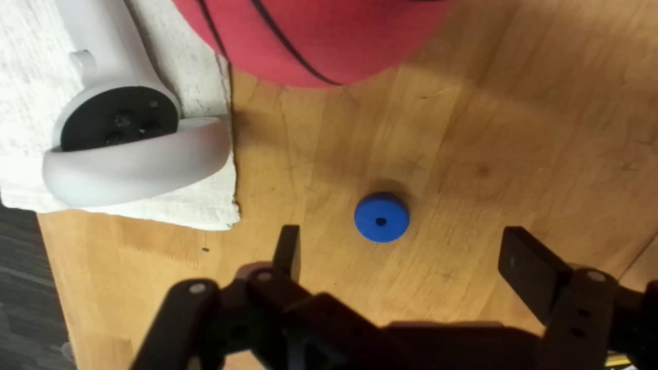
Q1. Can I get the width of the blue disc at x=382, y=214? No need to be exact. Reply in plain English.
A1. Side to side, the width of the blue disc at x=382, y=214 is about 4cm.

Q2. Roughly how far is the blue disc at x=382, y=214 from the white cloth at x=39, y=81 in the actual scene? No need to be exact. Reply in plain English.
A2. A string stretched from the blue disc at x=382, y=214 to the white cloth at x=39, y=81 would measure 24cm.

Q3. What distance is the white cloth at x=39, y=81 from the camera at? No need to be exact. Reply in plain English.
A3. The white cloth at x=39, y=81 sits 25cm from the camera.

